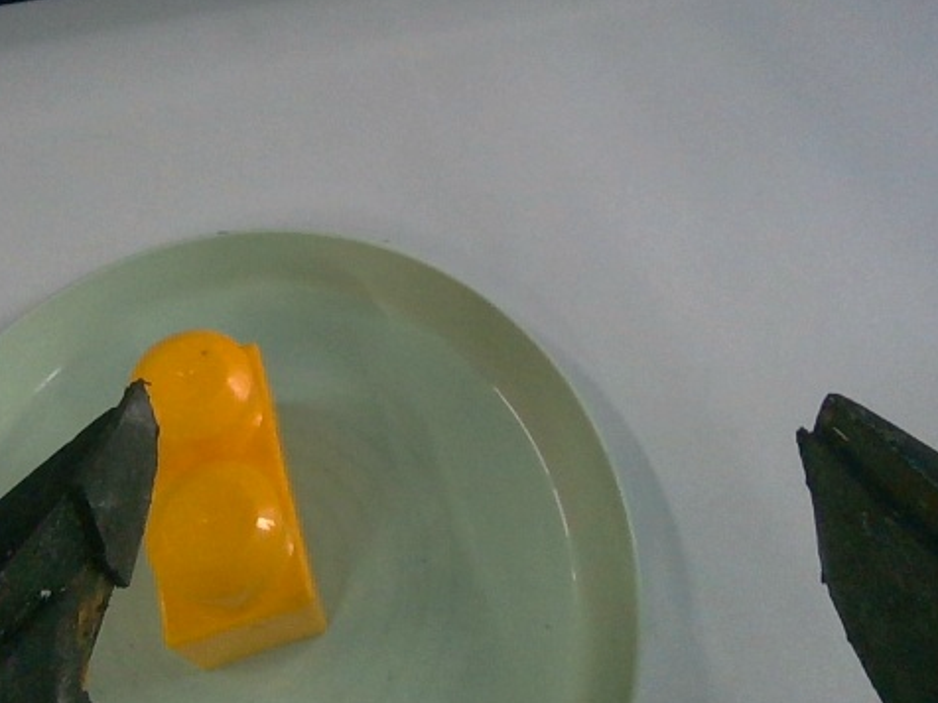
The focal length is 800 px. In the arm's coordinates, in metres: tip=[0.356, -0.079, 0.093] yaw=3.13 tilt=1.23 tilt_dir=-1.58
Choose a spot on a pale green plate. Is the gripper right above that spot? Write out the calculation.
Pale green plate: at (546, 440)
Where the gripper would land: (448, 657)
Error right in the image ~ 0.027 m
Error up in the image ~ 0.051 m
Image right, in the arm's axes = (cos(yaw), sin(yaw)) = (cos(3.13), sin(3.13)) = (-1.000, 0.012)
Image up, in the arm's axes = (-sin(yaw), cos(yaw)) = (-0.012, -1.000)
Move = error right * image right + error up * image up = 0.027 * (-1.000, 0.012) + 0.051 * (-0.012, -1.000) = (-0.028, -0.051) m
Goal = tip + move = (0.356, -0.079) + (-0.028, -0.051) = (0.328, -0.130) m
Length of the move = sqrt((-0.028)**2 + (-0.051)**2) = 0.058 m
Lined up (within 0.02 m)? 0.058 >= 0.02, so no
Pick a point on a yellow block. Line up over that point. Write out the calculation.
Yellow block: at (221, 503)
Where the gripper would land: (448, 657)
Error right in the image ~ -0.045 m
Error up in the image ~ 0.015 m
Image right, in the arm's axes = (cos(yaw), sin(yaw)) = (cos(3.13), sin(3.13)) = (-1.000, 0.012)
Image up, in the arm's axes = (-sin(yaw), cos(yaw)) = (-0.012, -1.000)
Move = error right * image right + error up * image up = -0.045 * (-1.000, 0.012) + 0.015 * (-0.012, -1.000) = (0.045, -0.016) m
Goal = tip + move = (0.356, -0.079) + (0.045, -0.016) = (0.401, -0.095) m
Length of the move = sqrt(0.045**2 + (-0.016)**2) = 0.048 m
Lined up before the move (within 0.02 m)? 0.048 >= 0.02, so no
